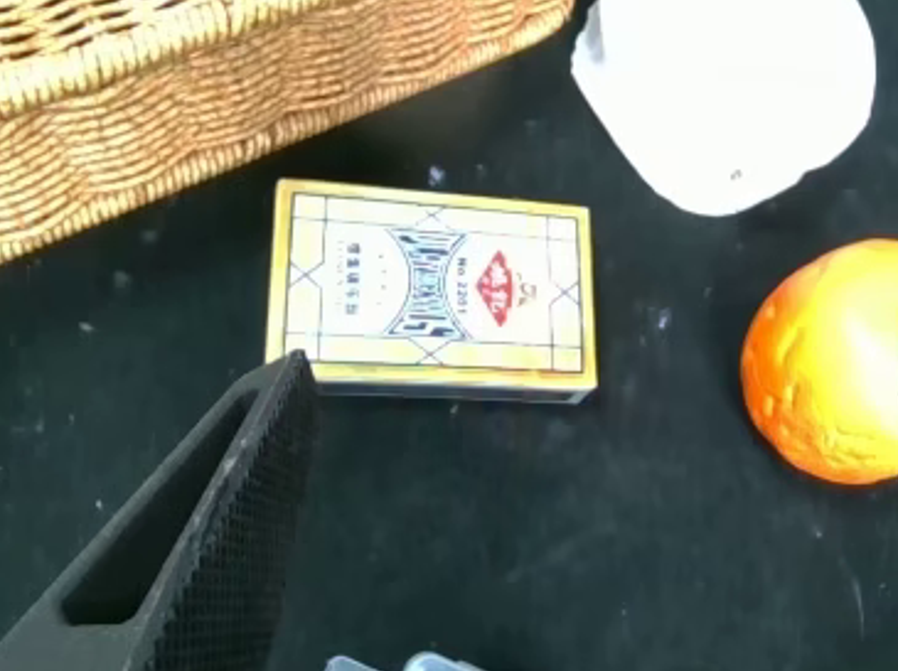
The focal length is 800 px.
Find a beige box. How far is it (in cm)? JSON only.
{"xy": [431, 283], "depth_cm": 23.6}
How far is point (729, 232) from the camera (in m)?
0.286
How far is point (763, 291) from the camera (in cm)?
28.3
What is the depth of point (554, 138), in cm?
28.0
